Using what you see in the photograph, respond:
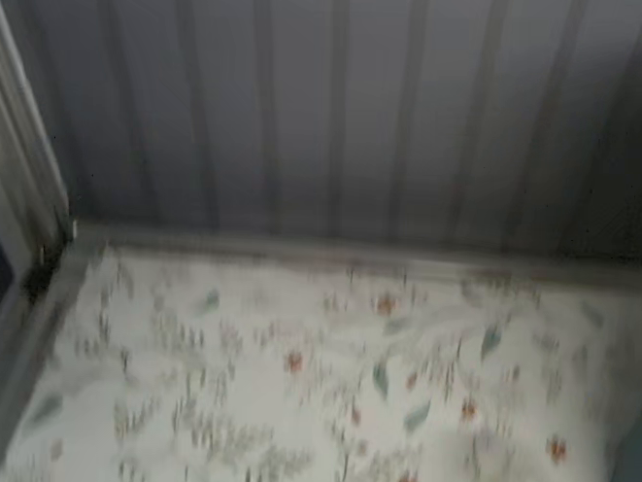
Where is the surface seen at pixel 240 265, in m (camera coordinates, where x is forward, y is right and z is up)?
(0.599, -0.067, -0.018)

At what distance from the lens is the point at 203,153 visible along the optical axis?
58.0 centimetres

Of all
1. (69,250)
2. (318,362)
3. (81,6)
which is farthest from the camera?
(69,250)

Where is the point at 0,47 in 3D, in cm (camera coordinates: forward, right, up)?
(51.2, -23.5, 13.8)

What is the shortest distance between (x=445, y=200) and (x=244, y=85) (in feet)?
0.67

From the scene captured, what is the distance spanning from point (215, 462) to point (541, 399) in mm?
251

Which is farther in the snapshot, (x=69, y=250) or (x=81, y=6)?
(x=69, y=250)

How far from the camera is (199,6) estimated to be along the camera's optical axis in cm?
47.5

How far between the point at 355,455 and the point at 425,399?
0.07 meters

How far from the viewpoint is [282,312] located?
0.57 meters

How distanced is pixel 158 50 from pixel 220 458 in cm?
28.5

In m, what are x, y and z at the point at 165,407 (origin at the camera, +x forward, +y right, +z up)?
(0.519, -0.110, -0.112)

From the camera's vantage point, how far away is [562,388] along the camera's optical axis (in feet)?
1.71

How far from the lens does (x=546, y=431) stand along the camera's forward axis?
0.50m

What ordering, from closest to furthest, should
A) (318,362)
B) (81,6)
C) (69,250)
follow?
1. (81,6)
2. (318,362)
3. (69,250)

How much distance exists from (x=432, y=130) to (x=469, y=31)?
9.5 cm

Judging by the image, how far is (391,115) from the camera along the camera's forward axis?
1.725 feet

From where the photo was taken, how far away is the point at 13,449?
50.3cm

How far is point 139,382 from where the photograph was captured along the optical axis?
1.742 feet

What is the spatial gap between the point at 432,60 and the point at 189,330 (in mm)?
282

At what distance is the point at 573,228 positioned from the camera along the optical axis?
1.959ft
